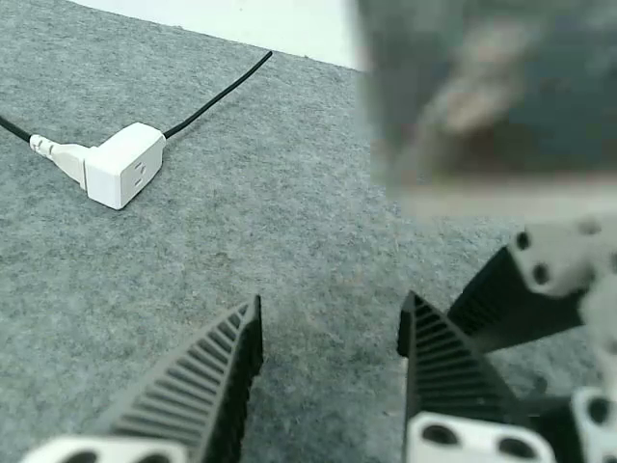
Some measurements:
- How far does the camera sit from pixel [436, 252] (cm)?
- Its depth is about 22.9 centimeters.
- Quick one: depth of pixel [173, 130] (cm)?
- Depth: 22.6 centimeters.
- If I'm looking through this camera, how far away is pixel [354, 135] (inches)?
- It's roughly 10.4 inches from the lens.
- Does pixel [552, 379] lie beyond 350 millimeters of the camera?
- no
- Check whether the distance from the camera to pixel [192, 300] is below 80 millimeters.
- no
